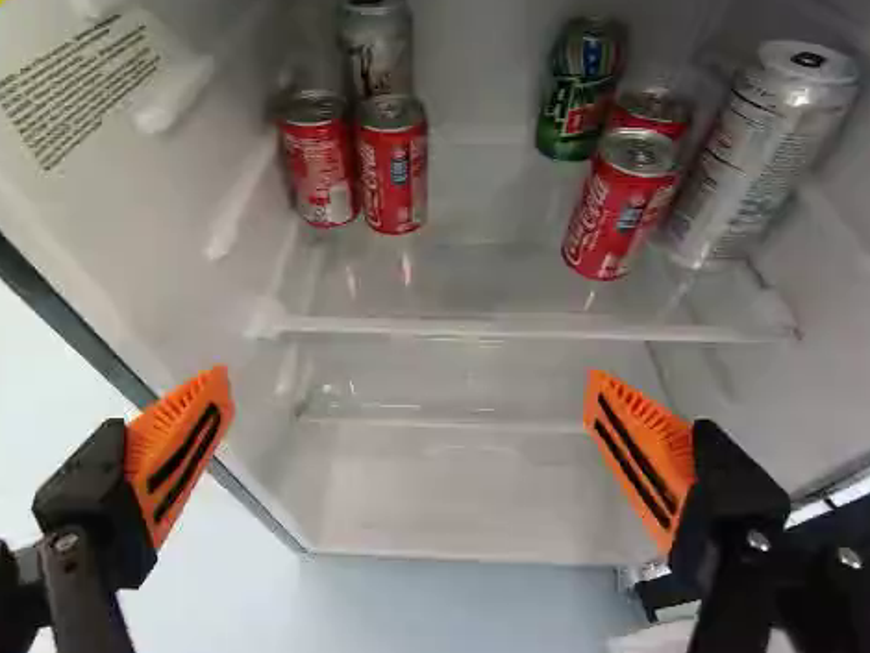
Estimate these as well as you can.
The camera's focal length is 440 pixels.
Input: How far back from the lens is the red can at column 626, row 193?
Output: The red can at column 626, row 193 sits about 28.5 cm away.
Input: 3 cm of clearance, enough for the silver can at column 791, row 98? True or false?
Output: false
Input: From the image, estimate how long the red can at column 626, row 193 really is.
Output: Looks like 11.0 cm.
